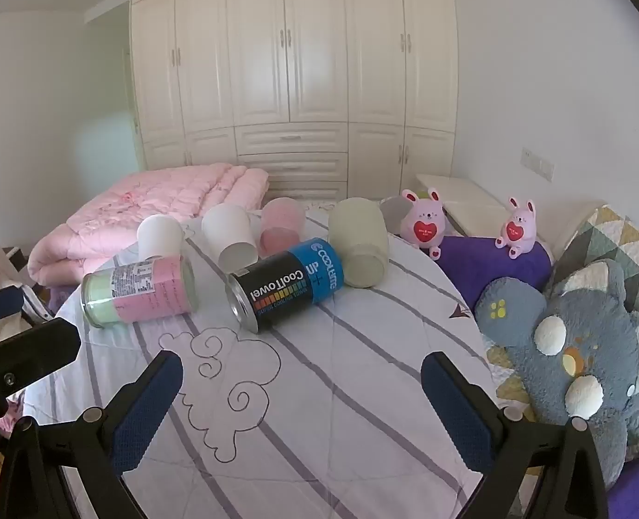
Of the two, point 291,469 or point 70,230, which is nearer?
point 291,469

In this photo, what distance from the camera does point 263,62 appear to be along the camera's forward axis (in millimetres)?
1564

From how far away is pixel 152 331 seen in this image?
0.27 metres

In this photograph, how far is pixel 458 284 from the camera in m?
0.68

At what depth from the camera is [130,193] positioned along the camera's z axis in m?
1.17

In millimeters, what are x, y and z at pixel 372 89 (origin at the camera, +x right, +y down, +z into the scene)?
(371, -1145, 1662)

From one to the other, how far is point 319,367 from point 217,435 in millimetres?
105

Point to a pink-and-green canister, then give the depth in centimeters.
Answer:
[141,289], 25.0 centimeters

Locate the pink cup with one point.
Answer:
(280, 226)

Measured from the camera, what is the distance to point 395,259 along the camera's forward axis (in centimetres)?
38.4

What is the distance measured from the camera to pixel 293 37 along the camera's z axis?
146.4 cm

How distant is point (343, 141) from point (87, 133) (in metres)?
2.57

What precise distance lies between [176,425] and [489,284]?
2.454 feet

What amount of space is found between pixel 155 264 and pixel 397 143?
6.332 feet

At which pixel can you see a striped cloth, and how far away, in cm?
[329,419], 19.4 cm

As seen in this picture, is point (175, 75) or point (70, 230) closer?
point (70, 230)

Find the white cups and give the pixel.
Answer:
[161, 235]

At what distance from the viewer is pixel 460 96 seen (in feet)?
5.17

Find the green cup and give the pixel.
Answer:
(361,247)

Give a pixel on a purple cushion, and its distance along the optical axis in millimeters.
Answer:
(491, 265), 662 millimeters

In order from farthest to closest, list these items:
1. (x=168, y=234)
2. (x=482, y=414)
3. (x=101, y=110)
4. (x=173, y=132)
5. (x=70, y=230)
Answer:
(x=101, y=110) → (x=173, y=132) → (x=70, y=230) → (x=168, y=234) → (x=482, y=414)

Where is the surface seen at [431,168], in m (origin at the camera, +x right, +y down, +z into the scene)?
(0.830, -0.677, 1.930)

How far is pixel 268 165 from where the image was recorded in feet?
6.40
